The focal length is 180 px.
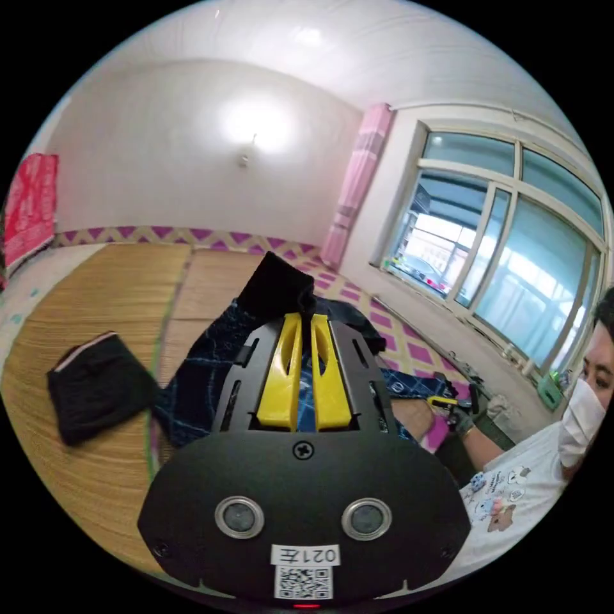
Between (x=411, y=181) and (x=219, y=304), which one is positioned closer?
(x=219, y=304)

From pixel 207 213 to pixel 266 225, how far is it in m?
0.809

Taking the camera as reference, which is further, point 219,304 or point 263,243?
point 263,243

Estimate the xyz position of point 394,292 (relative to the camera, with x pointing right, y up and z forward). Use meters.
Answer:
(0.889, 0.211, 1.751)

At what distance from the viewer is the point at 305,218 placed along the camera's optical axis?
2448 mm

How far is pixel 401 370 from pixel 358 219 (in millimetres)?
2018

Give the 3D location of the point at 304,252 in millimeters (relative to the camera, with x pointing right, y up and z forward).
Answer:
(-76, 934, 2727)

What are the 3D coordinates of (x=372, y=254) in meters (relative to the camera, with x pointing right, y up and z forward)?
(0.753, 0.693, 2.019)

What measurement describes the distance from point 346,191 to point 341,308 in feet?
6.523

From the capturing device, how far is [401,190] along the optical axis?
1670 millimetres

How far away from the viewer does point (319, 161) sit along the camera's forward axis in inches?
78.85

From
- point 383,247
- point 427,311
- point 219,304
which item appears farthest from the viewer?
point 383,247

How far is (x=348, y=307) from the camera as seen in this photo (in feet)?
3.363

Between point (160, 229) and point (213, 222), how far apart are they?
2.292 ft

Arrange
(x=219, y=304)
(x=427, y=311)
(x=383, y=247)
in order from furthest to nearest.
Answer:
1. (x=383, y=247)
2. (x=427, y=311)
3. (x=219, y=304)

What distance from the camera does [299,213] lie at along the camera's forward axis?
2.373 meters

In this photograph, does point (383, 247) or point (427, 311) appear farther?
point (383, 247)

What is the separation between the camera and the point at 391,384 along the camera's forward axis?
0.788 meters

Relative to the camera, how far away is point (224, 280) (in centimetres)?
124.2

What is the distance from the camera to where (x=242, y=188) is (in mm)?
1858

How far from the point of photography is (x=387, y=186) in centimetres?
173.9

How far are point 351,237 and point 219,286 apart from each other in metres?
1.857

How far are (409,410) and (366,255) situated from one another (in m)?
1.841
